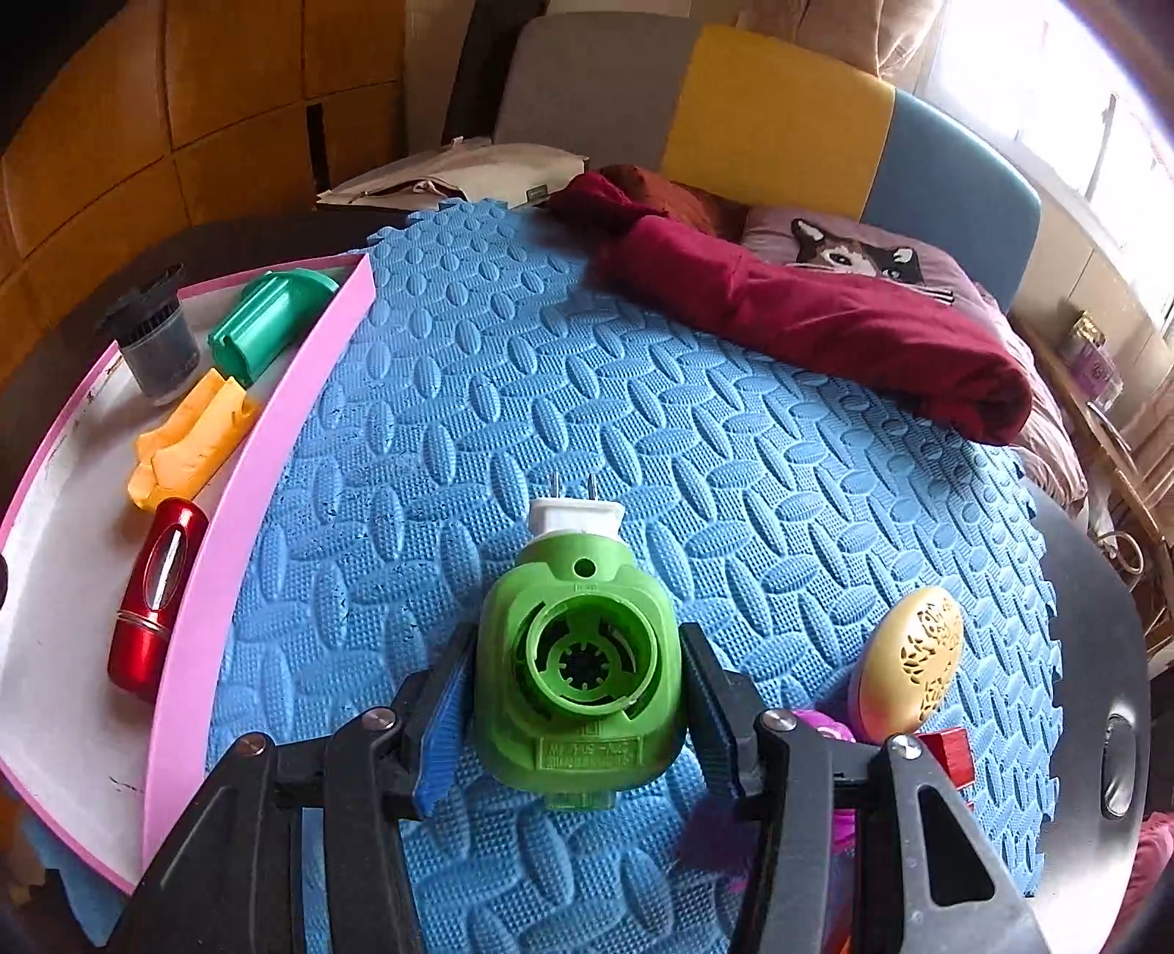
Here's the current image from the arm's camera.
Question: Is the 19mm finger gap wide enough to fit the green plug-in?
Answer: No

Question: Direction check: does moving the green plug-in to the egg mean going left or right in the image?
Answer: Right

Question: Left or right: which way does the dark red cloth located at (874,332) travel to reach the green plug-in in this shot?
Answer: Left

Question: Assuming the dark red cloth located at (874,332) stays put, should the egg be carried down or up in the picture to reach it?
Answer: Up

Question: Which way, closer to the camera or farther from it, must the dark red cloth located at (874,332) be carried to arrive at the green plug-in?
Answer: Closer

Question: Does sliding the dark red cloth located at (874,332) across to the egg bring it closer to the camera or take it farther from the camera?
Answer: Closer

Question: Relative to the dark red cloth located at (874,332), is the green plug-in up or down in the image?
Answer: Down

